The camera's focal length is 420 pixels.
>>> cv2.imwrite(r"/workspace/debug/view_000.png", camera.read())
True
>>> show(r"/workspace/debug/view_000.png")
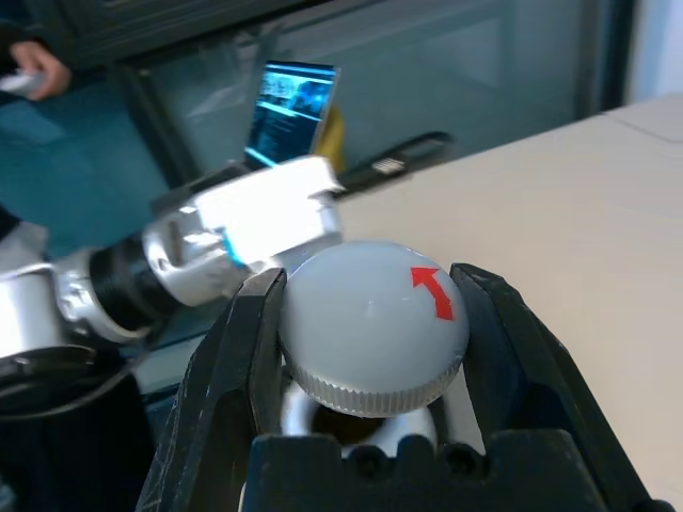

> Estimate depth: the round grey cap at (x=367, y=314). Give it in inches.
4.2 inches
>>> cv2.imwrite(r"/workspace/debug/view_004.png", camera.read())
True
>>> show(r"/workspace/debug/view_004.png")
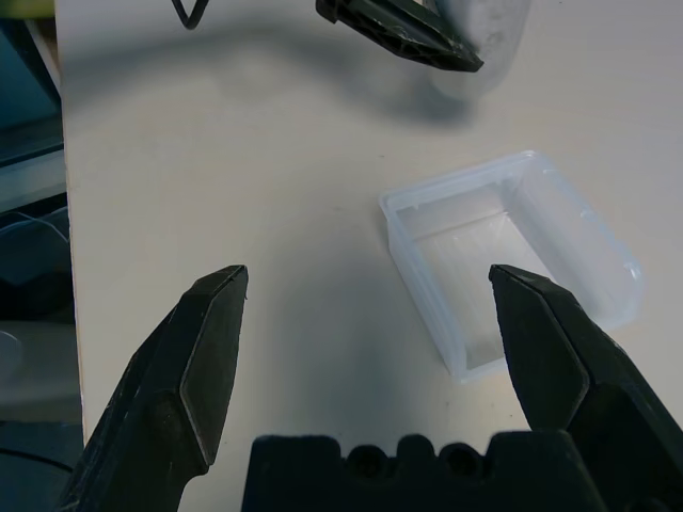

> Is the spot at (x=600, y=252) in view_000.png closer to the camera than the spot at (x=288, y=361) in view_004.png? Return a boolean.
false
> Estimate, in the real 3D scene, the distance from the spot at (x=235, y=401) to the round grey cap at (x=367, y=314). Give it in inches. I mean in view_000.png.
1.6 inches
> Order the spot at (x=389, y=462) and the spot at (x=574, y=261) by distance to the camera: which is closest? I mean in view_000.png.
the spot at (x=389, y=462)
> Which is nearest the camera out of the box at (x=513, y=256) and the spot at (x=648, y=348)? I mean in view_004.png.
the spot at (x=648, y=348)
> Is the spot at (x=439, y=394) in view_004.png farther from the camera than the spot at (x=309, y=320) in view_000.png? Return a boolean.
true
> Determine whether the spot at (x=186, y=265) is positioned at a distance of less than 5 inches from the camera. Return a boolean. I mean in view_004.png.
false
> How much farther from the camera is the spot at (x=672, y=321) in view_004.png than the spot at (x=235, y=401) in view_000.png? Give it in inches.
6.0 inches
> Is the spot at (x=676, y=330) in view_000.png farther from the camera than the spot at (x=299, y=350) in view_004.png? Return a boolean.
true
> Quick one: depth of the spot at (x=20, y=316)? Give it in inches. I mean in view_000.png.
9.8 inches
